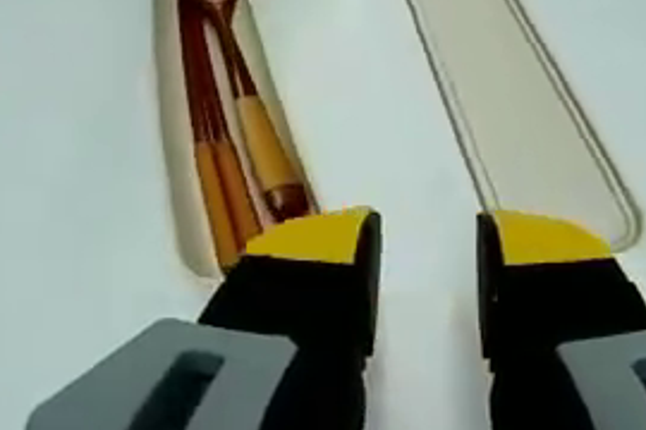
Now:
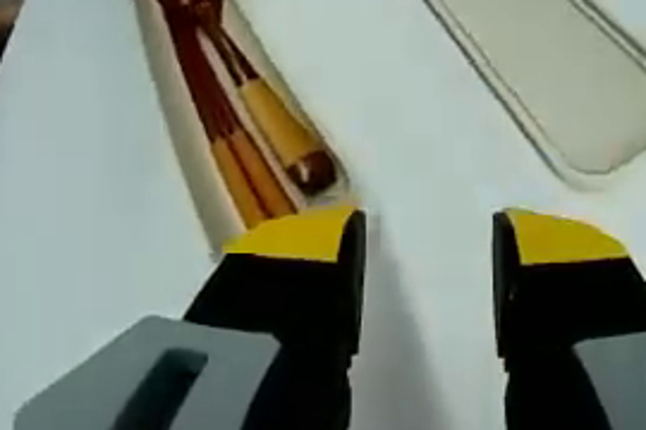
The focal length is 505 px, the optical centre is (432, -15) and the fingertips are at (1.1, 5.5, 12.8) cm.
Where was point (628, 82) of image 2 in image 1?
[591, 191]
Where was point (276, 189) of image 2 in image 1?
[249, 209]
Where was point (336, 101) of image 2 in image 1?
[322, 138]
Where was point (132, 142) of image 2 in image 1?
[118, 117]
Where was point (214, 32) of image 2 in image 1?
[223, 32]
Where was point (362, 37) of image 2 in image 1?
[363, 82]
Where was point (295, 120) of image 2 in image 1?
[281, 147]
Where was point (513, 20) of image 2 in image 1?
[505, 104]
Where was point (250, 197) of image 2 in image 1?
[222, 210]
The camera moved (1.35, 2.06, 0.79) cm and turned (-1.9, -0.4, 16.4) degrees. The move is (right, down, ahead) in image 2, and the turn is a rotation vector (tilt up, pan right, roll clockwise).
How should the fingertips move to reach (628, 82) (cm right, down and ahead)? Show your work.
Same point in image 1: (591, 191)
Lens distortion: too large to triangulate
Depth by eye ≈ 17.1 cm
Right of the camera ≈ 7.1 cm
Down from the camera ≈ 3.5 cm
From the fingertips = (right, down, depth) - fingertips = (7.1, 3.5, 17.1) - (1.1, 5.5, 12.8) = (6.0, -2.0, 4.3) cm
Between the fingers? no
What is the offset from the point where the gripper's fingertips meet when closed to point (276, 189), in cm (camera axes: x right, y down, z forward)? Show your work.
Same point in image 1: (249, 209)
Lens distortion: significant, but it mostly cancels in the depth
Without the rotation = (249, 209) rotated by (1.9, 0.4, -16.4) degrees = (323, 230)
Parallax in x = 323 - 276 = 47 px
Pixels from centre = 323 - 432 = -109 px
Depth = (focal length × move right - pixels from centre × move ahead) / parallax = (505 × 1.35 - (-109) × 0.79) / 47 = (681.75 - (-86.11)) / 47 = 767.86 / 47 = 16.3 cm
Right of the camera ≈ -5.5 cm
Down from the camera ≈ 7.3 cm
From the fingertips = (right, down, depth) - fingertips = (-5.5, 7.3, 16.3) - (1.1, 5.5, 12.8) = (-6.6, 1.8, 3.5) cm
Between the fingers? no
